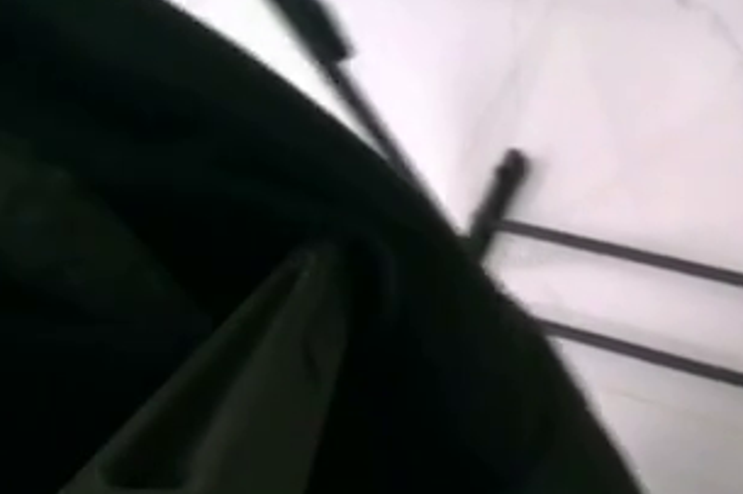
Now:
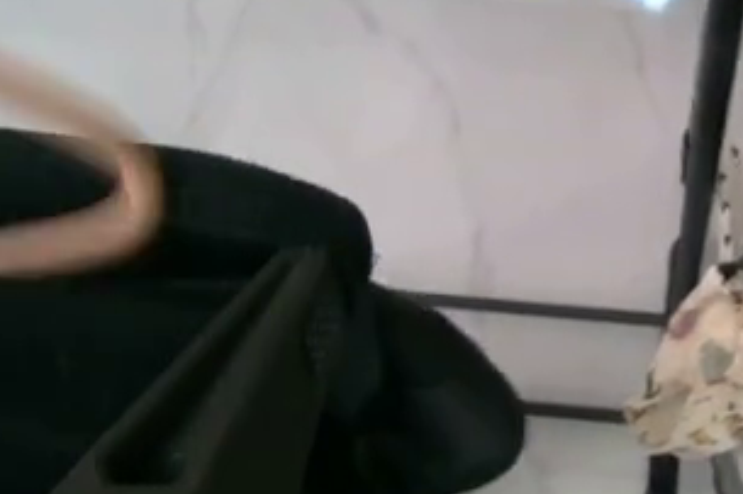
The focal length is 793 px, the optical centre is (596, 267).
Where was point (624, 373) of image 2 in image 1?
out of view
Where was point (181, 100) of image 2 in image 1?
[503, 60]
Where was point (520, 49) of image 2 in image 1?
out of view
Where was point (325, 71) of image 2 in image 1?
[635, 42]
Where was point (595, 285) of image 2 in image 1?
out of view
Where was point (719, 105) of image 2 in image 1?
out of view
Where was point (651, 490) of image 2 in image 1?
out of view
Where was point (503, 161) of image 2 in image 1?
out of view
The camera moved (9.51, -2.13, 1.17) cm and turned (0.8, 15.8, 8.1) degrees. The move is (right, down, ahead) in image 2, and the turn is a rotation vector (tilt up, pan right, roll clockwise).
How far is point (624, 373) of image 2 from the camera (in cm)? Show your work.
Same point in image 1: out of view, so can't triangulate
Depth ≈ 106.6 cm
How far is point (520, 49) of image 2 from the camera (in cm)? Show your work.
Same point in image 1: out of view, so can't triangulate
Depth ≈ 133.9 cm
